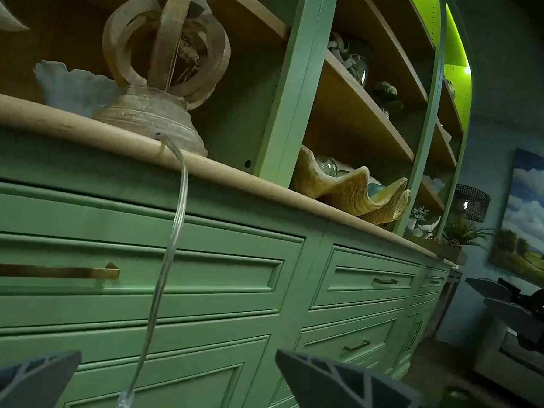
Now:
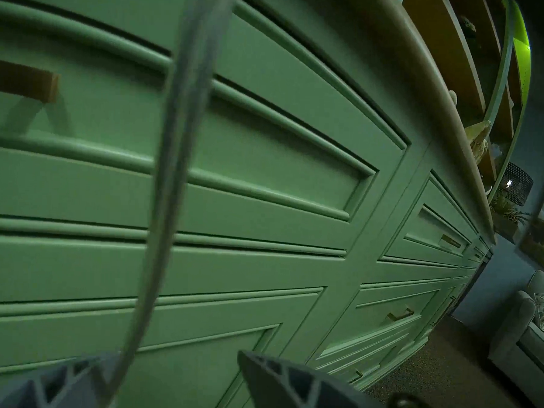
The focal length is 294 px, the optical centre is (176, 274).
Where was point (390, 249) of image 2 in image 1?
[317, 300]
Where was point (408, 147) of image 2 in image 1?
[305, 239]
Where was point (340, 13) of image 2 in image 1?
[235, 197]
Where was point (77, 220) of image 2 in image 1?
[119, 319]
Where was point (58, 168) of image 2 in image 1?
[112, 299]
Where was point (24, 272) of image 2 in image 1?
[95, 346]
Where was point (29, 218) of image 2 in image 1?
[99, 321]
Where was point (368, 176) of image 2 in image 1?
[278, 264]
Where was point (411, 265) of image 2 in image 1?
[347, 307]
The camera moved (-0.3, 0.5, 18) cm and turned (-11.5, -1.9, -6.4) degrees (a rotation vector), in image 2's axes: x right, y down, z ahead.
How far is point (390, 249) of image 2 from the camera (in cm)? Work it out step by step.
Match in image 1: (317, 300)
Lens distortion: too large to triangulate
Depth ~ 39.2 cm
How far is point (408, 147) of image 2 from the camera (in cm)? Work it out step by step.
Match in image 1: (305, 239)
Lens distortion: too large to triangulate
Depth ~ 26.5 cm
